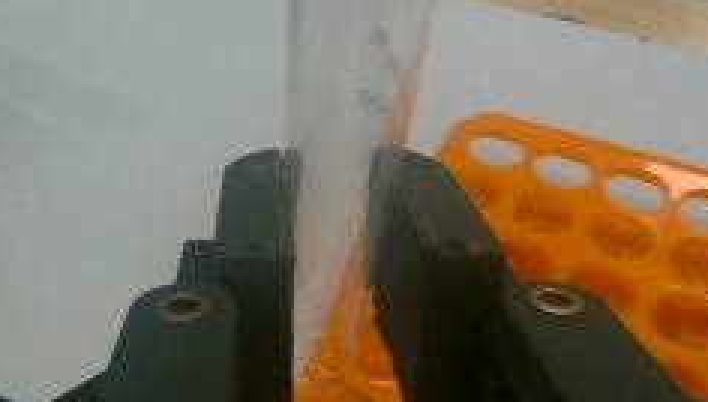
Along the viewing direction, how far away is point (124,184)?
28.6 centimetres
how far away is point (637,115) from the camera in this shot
32.1 centimetres
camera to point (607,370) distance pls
6.5 centimetres
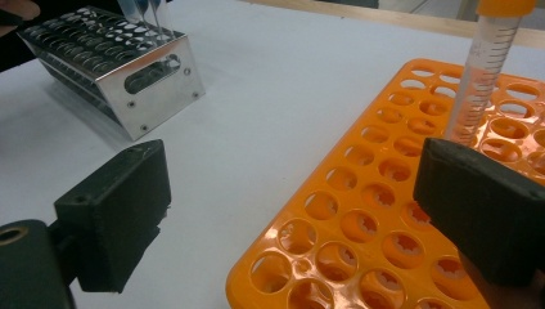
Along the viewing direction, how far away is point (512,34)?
13.0 centimetres
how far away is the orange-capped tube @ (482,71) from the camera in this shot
14.2 centimetres
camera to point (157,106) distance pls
29.6 centimetres
